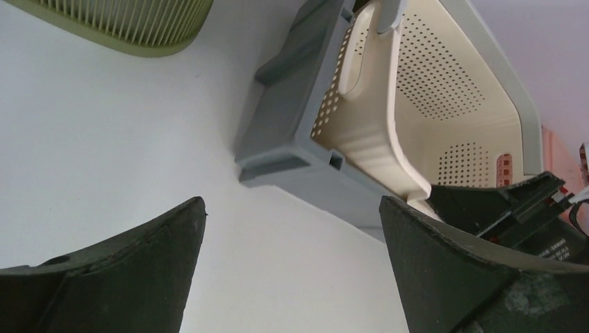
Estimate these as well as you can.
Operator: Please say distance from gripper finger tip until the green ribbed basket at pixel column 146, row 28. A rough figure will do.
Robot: 0.25 m
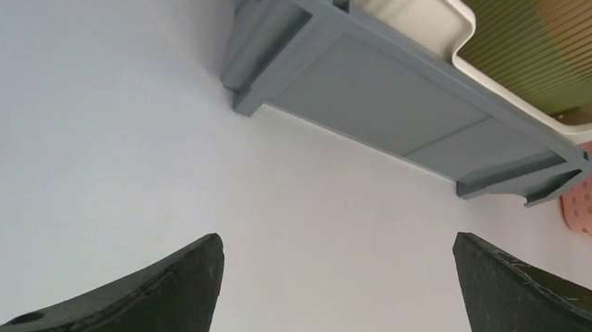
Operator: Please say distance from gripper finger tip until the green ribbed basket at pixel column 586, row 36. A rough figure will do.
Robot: 0.29 m
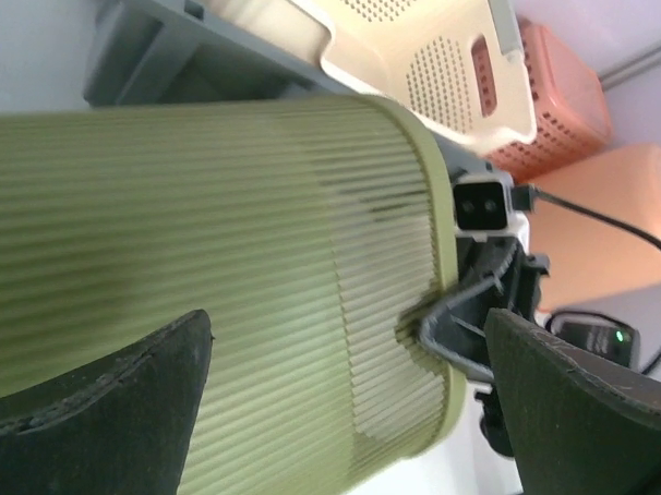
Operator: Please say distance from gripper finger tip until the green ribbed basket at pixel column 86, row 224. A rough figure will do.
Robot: 0.10 m
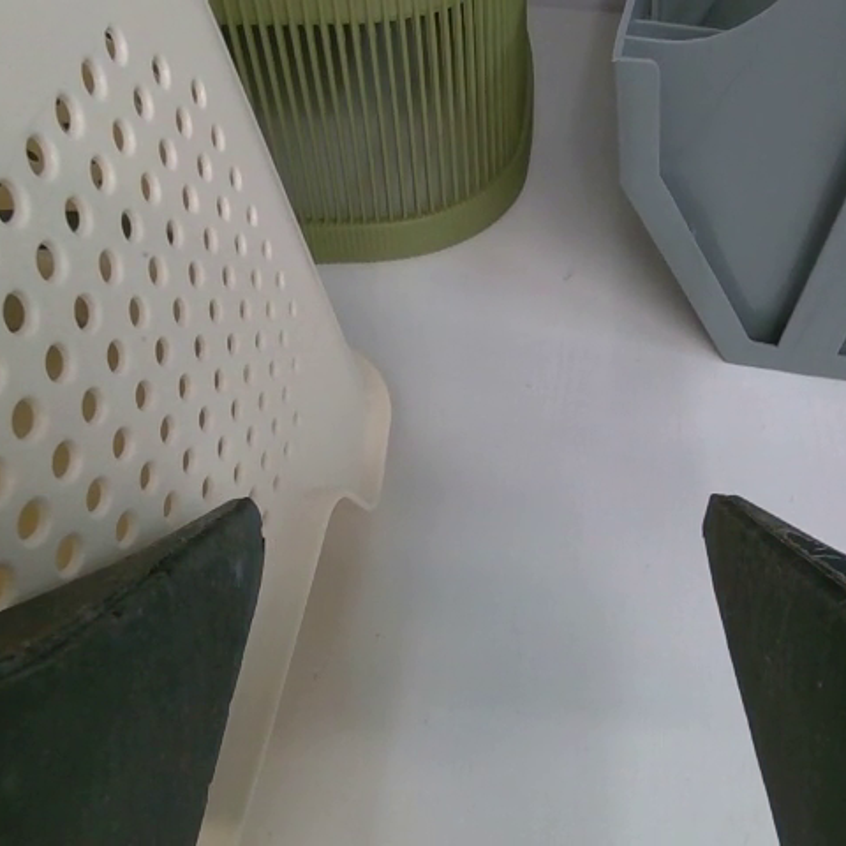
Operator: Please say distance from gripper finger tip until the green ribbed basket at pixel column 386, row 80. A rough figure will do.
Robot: 0.20 m
